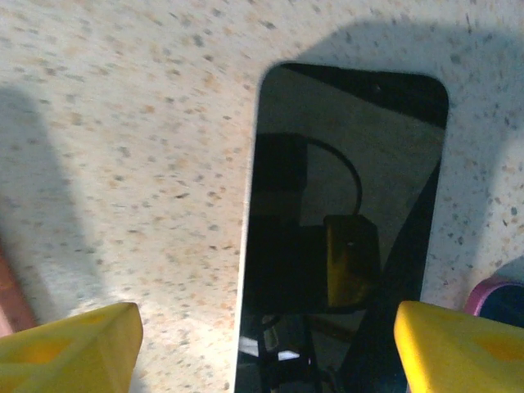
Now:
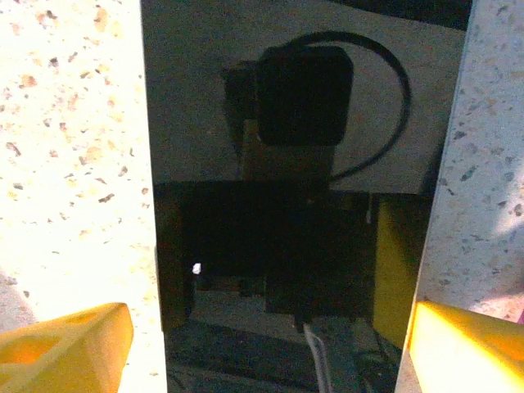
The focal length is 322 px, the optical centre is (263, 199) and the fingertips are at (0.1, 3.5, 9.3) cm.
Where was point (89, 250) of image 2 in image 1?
[158, 233]
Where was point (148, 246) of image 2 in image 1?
[204, 235]
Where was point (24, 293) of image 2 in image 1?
[98, 261]
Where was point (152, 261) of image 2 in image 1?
[204, 247]
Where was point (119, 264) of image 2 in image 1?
[179, 246]
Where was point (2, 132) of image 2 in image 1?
[120, 139]
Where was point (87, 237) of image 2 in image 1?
[159, 222]
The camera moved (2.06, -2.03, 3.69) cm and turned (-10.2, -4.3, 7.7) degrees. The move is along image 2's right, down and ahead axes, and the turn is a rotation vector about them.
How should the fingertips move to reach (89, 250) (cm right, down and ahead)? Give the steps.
Match in image 1: (158, 233)
Lens distortion: small
Without the rotation = (158, 233) rotated by (10.2, 4.3, -7.7) degrees = (186, 187)
Disparity in x = 186 − 89 = 97 px
Pixels from centre = 186 − 263 = -77 px
Depth = (focal length × move right − pixels from centre × move ahead) / disparity = (322 × 2.06 − (-77) × 3.69) / 97 = (663.32 − (-284.13)) / 97 = 947.45 / 97 = 9.8 cm
Right of the camera = (x − centre x) × depth / focal length = (89 − 263) × 9.8 / 322 = -5.3 cm
Down from the camera = (y − centre y) × depth / focal length = (250 − 199) × 9.8 / 322 = 1.6 cm
From the fingertips = (right, down, depth) − fingertips = (-5.3, 1.6, 9.8) − (0.1, 3.5, 9.3) = (-5.4, -1.9, 0.5) cm
Is that point where the fingertips would close? no
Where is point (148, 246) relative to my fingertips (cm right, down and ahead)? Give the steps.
Match in image 1: (204, 235)
Lens distortion: small
Without the rotation = (204, 235) rotated by (10.2, 4.3, -7.7) degrees = (230, 183)
Disparity in x = 230 − 148 = 82 px
Pixels from centre = 230 − 263 = -33 px
Depth = (focal length × move right − pixels from centre × move ahead) / disparity = (322 × 2.06 − (-33) × 3.69) / 82 = (663.32 − (-121.77)) / 82 = 785.09 / 82 = 9.6 cm
Right of the camera = (x − centre x) × depth / focal length = (148 − 263) × 9.6 / 322 = -3.4 cm
Down from the camera = (y − centre y) × depth / focal length = (246 − 199) × 9.6 / 322 = 1.4 cm
From the fingertips = (right, down, depth) − fingertips = (-3.4, 1.4, 9.6) − (0.1, 3.5, 9.3) = (-3.5, -2.1, 0.3) cm
Is that point where the fingertips would close? maybe
